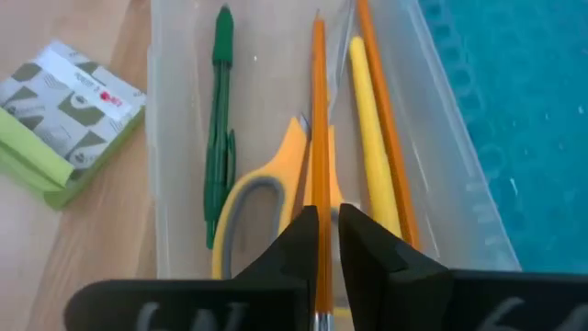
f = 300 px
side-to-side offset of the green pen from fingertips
50 mm left

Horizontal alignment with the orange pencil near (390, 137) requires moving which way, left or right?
right

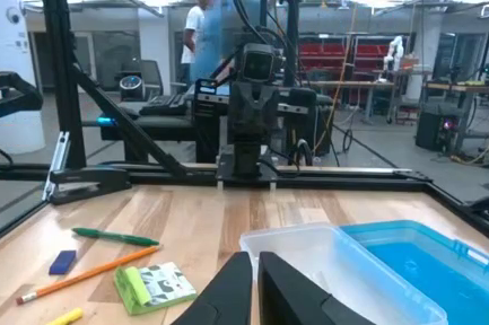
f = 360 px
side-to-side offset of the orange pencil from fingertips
152 mm left

